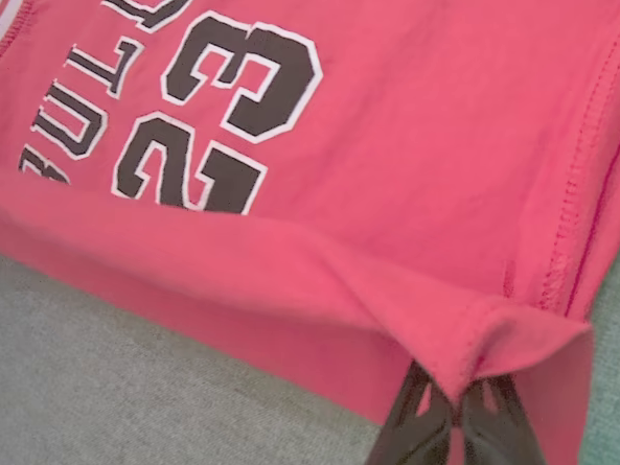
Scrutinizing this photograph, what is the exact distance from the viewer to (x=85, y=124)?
27.8cm

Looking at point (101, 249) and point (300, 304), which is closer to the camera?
point (300, 304)

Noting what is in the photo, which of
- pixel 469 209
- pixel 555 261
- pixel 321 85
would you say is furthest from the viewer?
pixel 321 85

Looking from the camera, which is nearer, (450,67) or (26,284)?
(450,67)

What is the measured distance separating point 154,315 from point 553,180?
161mm

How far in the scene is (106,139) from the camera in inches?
10.43

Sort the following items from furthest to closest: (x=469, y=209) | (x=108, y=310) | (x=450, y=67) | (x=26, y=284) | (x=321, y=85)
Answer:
(x=26, y=284)
(x=108, y=310)
(x=321, y=85)
(x=450, y=67)
(x=469, y=209)

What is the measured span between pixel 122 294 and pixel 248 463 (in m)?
0.09

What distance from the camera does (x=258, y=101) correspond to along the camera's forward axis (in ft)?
0.72

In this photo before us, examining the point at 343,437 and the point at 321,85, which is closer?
the point at 343,437

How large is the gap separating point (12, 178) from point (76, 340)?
2.87 inches

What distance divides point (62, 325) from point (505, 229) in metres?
0.21

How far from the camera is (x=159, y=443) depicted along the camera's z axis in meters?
0.21

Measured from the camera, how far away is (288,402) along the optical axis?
0.18 meters

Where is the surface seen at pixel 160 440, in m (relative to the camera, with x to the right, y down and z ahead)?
(-0.057, 0.081, 0.211)

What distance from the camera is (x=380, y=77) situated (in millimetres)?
197

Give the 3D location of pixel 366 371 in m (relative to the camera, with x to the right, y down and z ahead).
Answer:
(0.016, 0.042, 0.154)

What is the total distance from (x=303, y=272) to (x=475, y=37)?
105 mm

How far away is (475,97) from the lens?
0.569 feet

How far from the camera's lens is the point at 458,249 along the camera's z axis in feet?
0.52

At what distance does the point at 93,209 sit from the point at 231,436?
9.6 centimetres

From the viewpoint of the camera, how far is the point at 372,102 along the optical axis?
194mm

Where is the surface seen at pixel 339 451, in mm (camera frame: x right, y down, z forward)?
(8, 71, 162)
